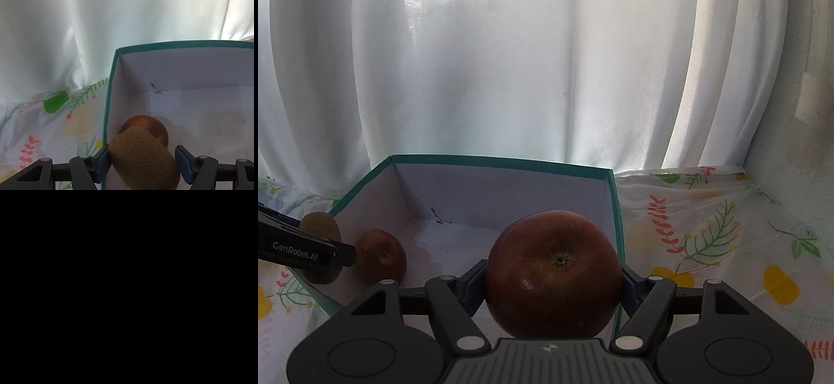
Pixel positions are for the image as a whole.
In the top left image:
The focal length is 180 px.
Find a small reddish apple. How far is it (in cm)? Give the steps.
Position in the image: (156, 125)
Endpoints: (125, 121), (168, 135)
Apparent size = √((168 − 125)² + (135 − 121)²) = 45 px
True size ≈ 6.1 cm
Distance = focal length × true size ÷ apparent size = 180 × 6.1 ÷ 45 = 24.4 cm
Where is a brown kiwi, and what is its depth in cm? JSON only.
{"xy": [145, 162], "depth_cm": 11.8}
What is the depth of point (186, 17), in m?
0.31
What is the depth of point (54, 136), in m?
0.30
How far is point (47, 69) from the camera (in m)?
0.29
